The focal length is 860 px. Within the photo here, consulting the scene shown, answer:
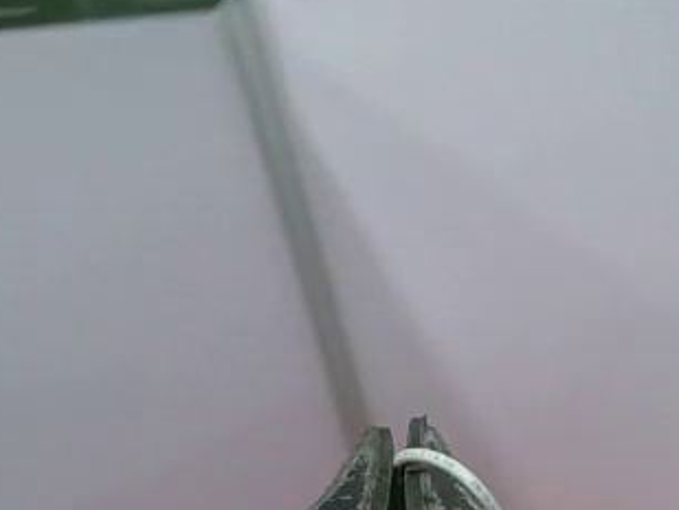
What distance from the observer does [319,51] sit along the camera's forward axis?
39.82 inches

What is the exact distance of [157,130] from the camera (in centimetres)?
99.5

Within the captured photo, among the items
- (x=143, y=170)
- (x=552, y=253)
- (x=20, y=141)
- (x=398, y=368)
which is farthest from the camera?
(x=398, y=368)

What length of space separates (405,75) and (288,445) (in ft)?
1.526

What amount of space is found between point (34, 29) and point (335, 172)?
35.1cm

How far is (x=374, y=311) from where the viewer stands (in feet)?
3.474

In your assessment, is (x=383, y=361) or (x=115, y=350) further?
(x=383, y=361)

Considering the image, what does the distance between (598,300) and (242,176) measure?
0.458 metres

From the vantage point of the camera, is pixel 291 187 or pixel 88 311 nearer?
pixel 88 311

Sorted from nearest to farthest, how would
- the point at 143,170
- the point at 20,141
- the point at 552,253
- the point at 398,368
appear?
the point at 552,253 < the point at 20,141 < the point at 143,170 < the point at 398,368

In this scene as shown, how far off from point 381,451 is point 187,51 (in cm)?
95.6

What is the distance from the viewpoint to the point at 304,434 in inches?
42.52

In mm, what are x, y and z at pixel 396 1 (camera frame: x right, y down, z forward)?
(61, -260, 908)

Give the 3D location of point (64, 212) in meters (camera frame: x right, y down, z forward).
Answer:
(-0.280, -0.042, 0.920)

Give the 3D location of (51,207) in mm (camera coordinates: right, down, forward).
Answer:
(-290, -46, 911)

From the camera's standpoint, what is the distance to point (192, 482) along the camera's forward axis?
3.196 feet

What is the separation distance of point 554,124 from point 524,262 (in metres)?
0.147

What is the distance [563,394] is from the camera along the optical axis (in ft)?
2.884

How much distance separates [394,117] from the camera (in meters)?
0.953

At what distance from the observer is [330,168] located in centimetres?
104.8

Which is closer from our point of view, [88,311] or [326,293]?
[88,311]

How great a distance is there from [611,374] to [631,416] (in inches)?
1.82

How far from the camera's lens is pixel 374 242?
3.369 ft
